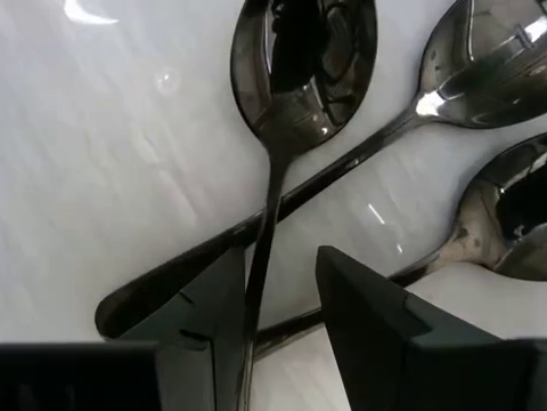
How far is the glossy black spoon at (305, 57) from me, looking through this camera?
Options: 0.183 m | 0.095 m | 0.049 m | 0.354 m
0.095 m

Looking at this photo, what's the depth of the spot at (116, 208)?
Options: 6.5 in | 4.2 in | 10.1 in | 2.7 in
4.2 in

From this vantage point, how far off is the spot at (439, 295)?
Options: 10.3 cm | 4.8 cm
10.3 cm

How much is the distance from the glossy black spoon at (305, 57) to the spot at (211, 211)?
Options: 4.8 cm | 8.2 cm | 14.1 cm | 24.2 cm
4.8 cm

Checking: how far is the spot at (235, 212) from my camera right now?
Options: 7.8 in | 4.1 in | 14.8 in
4.1 in

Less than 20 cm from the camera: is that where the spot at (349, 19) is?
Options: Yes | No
Yes

